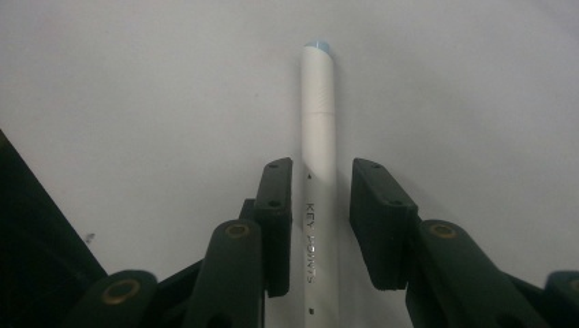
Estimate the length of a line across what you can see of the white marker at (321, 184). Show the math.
Physical size ≈ 1.2 cm
Edge pixels: (305, 184), (337, 184)
Size in pixels = 337 - 305 = 32 px
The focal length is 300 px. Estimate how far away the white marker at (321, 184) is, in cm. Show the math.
Distance = focal length × physical size / size in pixels = 300 × 1.2 / 32 = 11.2 cm
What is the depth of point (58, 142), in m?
0.133
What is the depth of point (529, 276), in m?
0.108
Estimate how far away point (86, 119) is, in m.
0.133
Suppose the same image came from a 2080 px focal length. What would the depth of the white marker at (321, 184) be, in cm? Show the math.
Distance = focal length × physical size / size in pixels = 2080 × 1.2 / 32 = 78.0 cm
